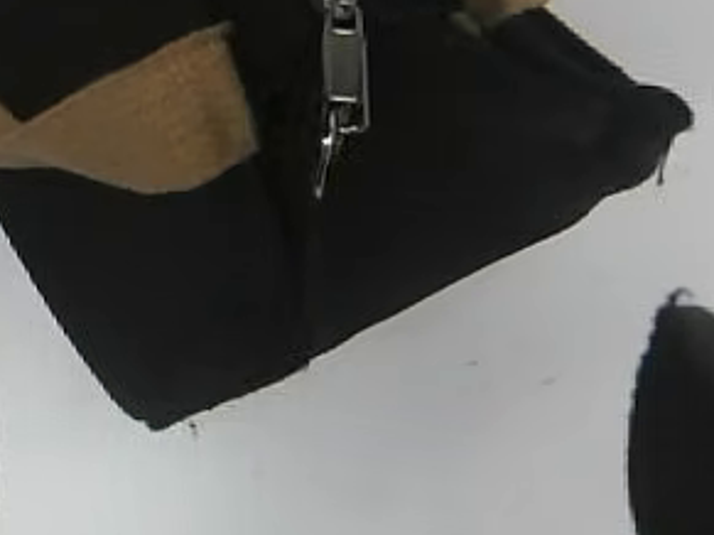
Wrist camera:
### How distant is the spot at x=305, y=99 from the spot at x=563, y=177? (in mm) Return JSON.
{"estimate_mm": 62}

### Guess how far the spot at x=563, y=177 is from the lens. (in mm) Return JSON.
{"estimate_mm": 260}

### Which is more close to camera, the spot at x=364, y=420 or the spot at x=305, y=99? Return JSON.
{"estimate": "spot at x=305, y=99"}

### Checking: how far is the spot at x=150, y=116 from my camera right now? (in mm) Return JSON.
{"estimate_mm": 231}

